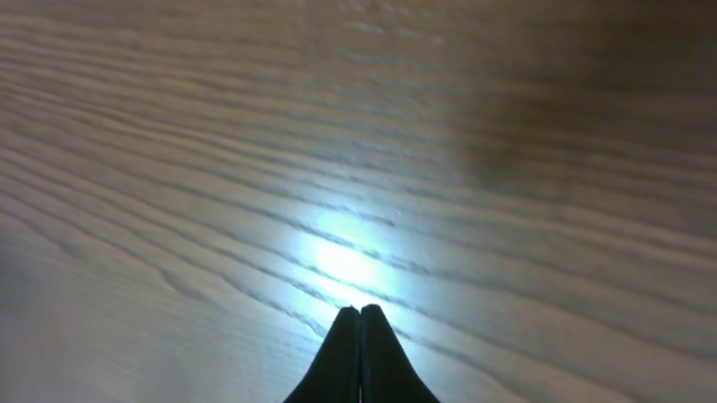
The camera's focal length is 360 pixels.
Looking at this photo, is point (611, 378) or point (124, 33) farther from where the picture was taken?
point (124, 33)

Tell me the distance from the viewpoint to point (342, 301).
16.7 centimeters

Estimate depth: point (506, 71).
11.7 centimeters

Depth reading at point (489, 116)?
12.3 centimeters

Say whether point (690, 300) is located less than 30 centimeters from the camera that shot this.
yep

